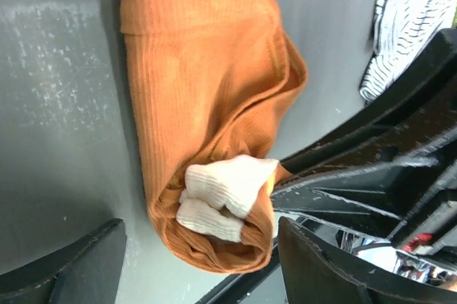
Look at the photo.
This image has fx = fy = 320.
### The orange cloth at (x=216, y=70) — depth (millimeters)?
150

### Where does the orange cloth sit laterally compared with the fingertips (millimeters)? Positive means right.
7

